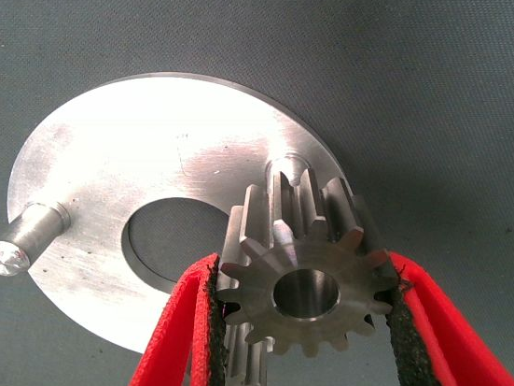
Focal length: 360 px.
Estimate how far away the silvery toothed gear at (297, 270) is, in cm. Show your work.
Actual size ≈ 4.7 cm
Edge pixels: (251, 185), (340, 349)
Size in pixels = √((340 - 251)² + (349 - 185)²) = 187 px
Depth = focal length × actual size / size in pixels = 360 × 4.7 / 187 = 9.0 cm
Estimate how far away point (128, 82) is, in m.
0.110
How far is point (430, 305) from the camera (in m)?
0.074
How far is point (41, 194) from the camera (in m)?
0.128
